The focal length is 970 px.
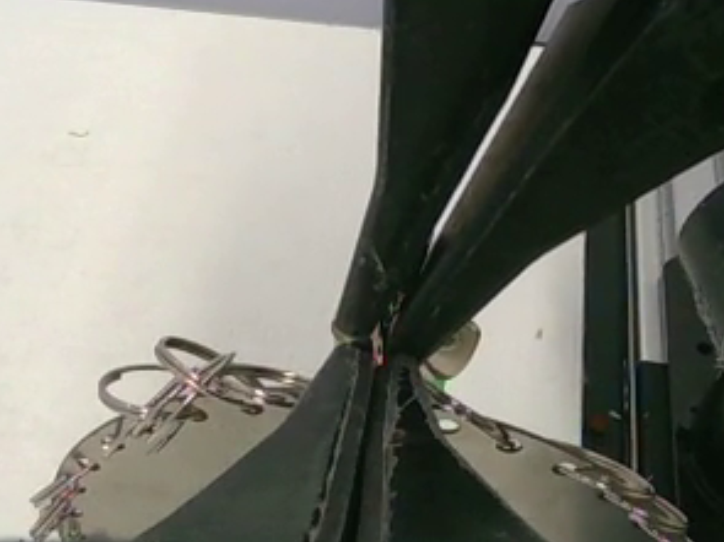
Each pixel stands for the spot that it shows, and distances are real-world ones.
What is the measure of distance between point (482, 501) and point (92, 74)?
1.524ft

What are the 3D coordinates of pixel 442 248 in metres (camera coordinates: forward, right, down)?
(0.127, 0.011, -0.003)

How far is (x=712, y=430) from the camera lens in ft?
1.105

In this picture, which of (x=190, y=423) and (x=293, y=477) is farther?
(x=190, y=423)

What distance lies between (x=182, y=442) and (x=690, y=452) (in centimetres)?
24.3

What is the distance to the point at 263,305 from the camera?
16.29 inches

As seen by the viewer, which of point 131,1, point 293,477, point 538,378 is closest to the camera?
point 293,477

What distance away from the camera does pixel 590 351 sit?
0.398 meters

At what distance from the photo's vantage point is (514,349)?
1.312 ft

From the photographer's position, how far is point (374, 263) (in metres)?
0.130

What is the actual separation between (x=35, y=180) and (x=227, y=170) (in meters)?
0.090

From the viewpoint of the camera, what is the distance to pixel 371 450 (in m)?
0.101

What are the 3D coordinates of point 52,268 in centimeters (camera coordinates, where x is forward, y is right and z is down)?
(42.7, -13.4, -0.1)

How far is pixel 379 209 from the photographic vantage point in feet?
0.402

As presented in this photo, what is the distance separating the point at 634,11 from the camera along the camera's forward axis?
87mm

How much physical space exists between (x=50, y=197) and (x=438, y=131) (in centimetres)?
37.9

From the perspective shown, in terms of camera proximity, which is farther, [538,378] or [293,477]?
[538,378]

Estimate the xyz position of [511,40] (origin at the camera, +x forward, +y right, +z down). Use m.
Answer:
(0.093, 0.015, -0.022)

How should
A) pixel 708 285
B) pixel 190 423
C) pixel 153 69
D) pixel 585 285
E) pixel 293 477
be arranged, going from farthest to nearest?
pixel 153 69 > pixel 585 285 > pixel 708 285 > pixel 190 423 > pixel 293 477

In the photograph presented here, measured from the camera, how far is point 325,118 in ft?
1.602

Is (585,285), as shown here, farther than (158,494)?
Yes

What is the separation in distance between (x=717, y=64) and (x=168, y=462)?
0.392ft

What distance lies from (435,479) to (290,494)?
1.4 centimetres
